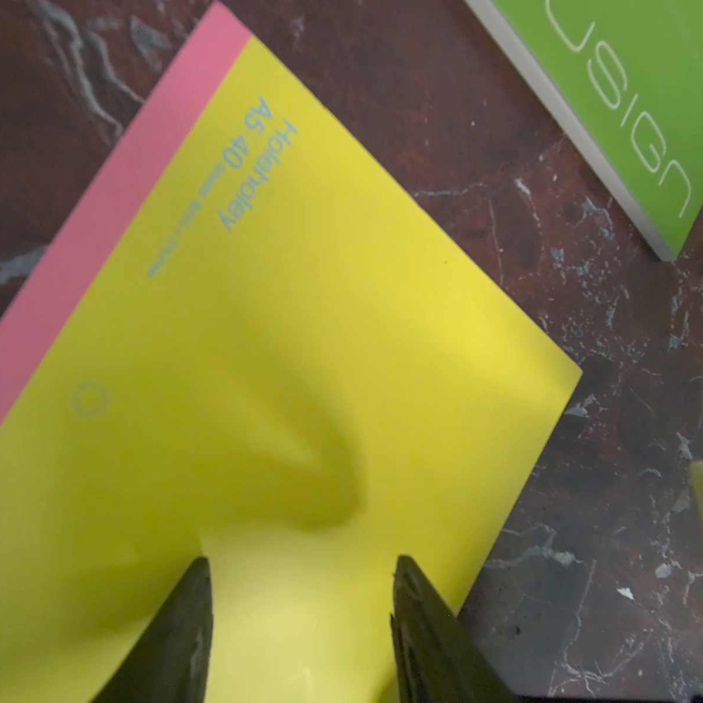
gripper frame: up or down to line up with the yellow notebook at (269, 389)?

Up

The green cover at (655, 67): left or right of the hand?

Right

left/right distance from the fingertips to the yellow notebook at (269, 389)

Left 0.3 inches

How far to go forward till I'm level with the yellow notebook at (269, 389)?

Approx. 0.9 inches

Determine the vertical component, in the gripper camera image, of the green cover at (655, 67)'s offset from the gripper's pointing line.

Up 4.3 inches

